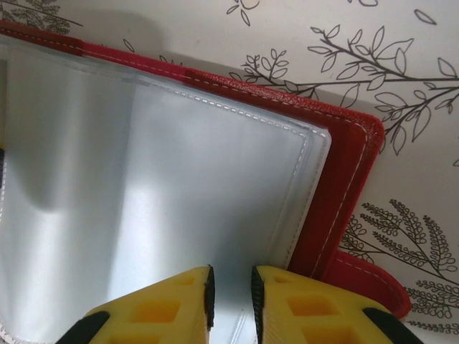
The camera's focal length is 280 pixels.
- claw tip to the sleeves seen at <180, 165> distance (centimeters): 4.2
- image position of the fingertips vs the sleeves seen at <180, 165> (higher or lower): lower
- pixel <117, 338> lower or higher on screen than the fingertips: lower
